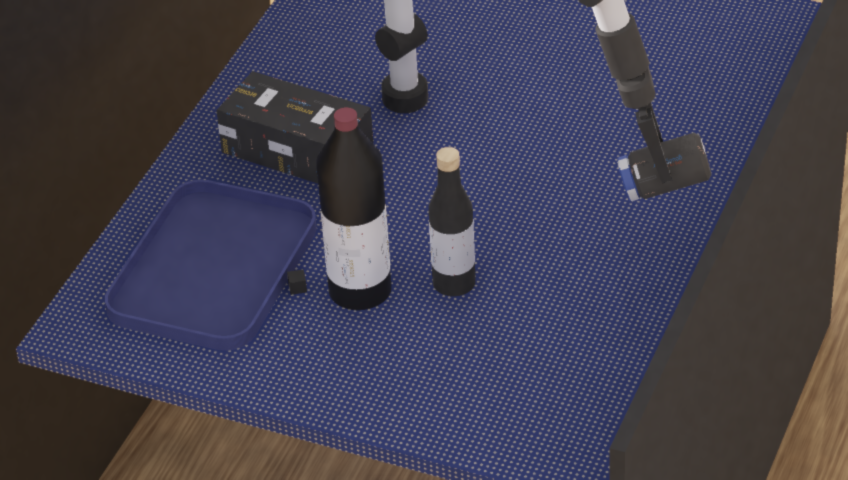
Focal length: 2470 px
Please report the distance between the lens and the spot at pixel column 773, row 252. Answer in a sentence.
Answer:
The image puts the spot at pixel column 773, row 252 at a depth of 12.0 feet.
Measure how far the jar at column 679, row 163 and the spot at pixel column 177, row 233 are from each other. Answer in a sentence.
Answer:
The actual distance between the jar at column 679, row 163 and the spot at pixel column 177, row 233 is close to 2.4 feet.
Depth to the bottle at column 353, row 216, please. Answer in a sentence.
Answer:
The bottle at column 353, row 216 appears at a camera distance of 10.8 feet.
What is the depth value of the jar at column 679, row 163? Answer in a sentence.
Answer:
Looking through the camera, the jar at column 679, row 163 is about 10.9 feet away.
what is distance of the block at column 297, row 282 to the camera
Answer in a sentence.
Answer:
The z-distance from the camera to the block at column 297, row 282 is 11.2 feet.
Measure how far the bottle at column 353, row 216 and the block at column 297, row 282 are from each other. Answer in a sentence.
Answer:
The distance from the bottle at column 353, row 216 to the block at column 297, row 282 is 0.6 feet.
